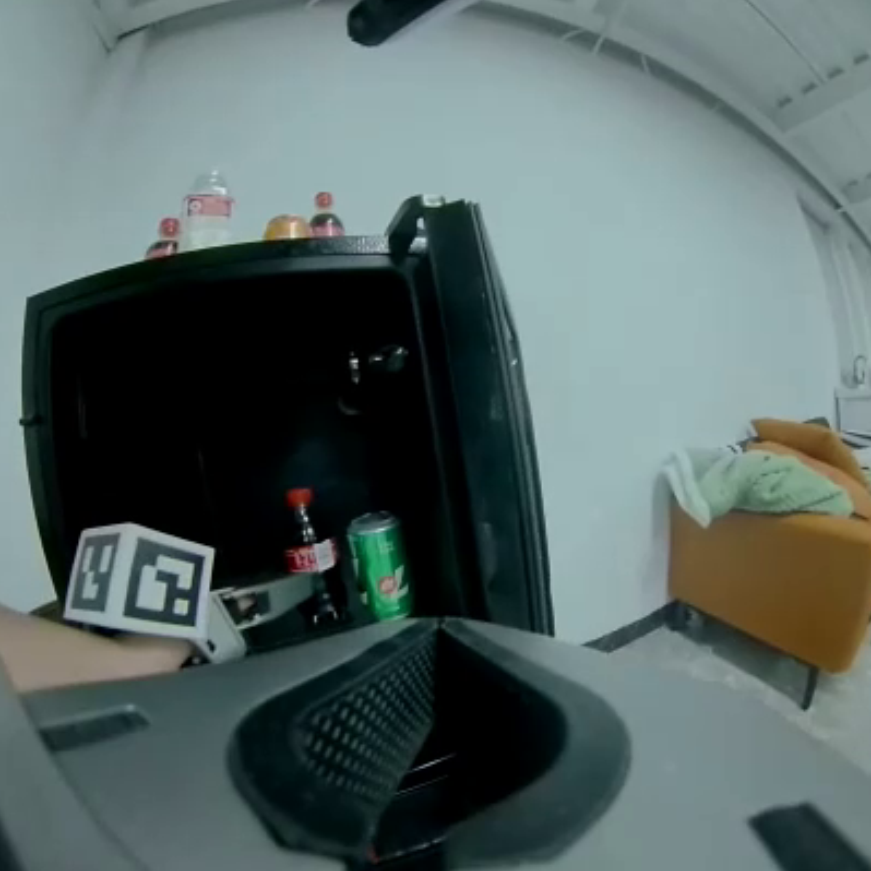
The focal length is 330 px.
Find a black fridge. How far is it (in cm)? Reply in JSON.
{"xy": [219, 415], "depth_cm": 45.1}
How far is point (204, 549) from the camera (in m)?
0.194
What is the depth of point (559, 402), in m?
0.899
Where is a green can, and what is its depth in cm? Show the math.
Location: (374, 535)
Edges: (353, 571), (405, 562)
Size in the image = sqrt((405 - 353)^2 + (571 - 562)^2) = 53 px
True size ≈ 5.7 cm
Distance = focal length * true size / size in the image = 330 * 5.7 / 53 = 35.5 cm
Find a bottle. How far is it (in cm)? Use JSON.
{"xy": [311, 555], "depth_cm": 33.5}
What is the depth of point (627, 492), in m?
0.979
